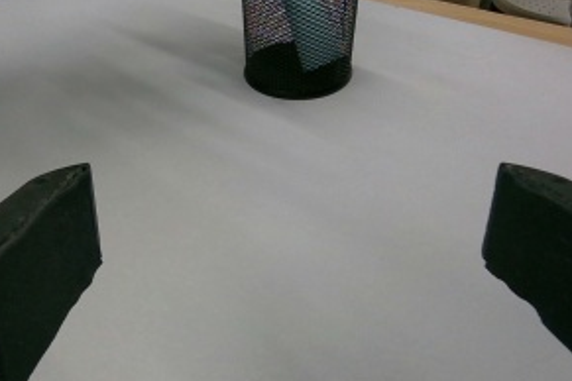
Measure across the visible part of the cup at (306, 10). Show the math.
Actual size ~ 7.5 cm
Edges: (243, 7), (355, 13)
Apparent size = sqrt((355 - 243)**2 + (13 - 7)**2) = 112 px
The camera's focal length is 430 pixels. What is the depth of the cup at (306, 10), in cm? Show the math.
Distance from the camera = focal length * actual size / apparent size = 430 * 7.5 / 112 = 28.8 cm
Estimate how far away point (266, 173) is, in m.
0.245
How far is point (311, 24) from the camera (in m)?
0.274
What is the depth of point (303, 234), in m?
0.209
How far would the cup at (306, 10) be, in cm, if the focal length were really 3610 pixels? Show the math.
Distance from the camera = focal length * actual size / apparent size = 3610 * 7.5 / 112 = 241.7 cm
